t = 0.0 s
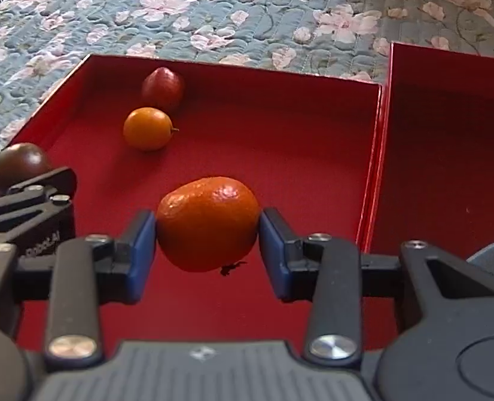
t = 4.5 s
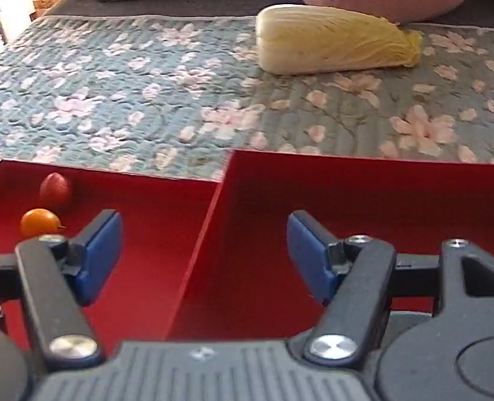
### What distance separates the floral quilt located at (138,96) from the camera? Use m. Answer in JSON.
{"value_m": 0.513}

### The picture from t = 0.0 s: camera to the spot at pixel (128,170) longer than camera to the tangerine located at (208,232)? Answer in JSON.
{"value": true}

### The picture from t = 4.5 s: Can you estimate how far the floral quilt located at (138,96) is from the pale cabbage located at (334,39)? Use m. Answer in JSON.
{"value_m": 0.241}

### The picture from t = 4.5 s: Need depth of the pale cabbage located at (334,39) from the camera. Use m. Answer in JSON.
{"value_m": 0.471}

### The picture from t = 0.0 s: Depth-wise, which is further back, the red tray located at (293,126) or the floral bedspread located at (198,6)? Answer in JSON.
{"value": "floral bedspread"}

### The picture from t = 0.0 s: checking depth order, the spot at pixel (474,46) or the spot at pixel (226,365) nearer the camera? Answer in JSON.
{"value": "spot at pixel (226,365)"}

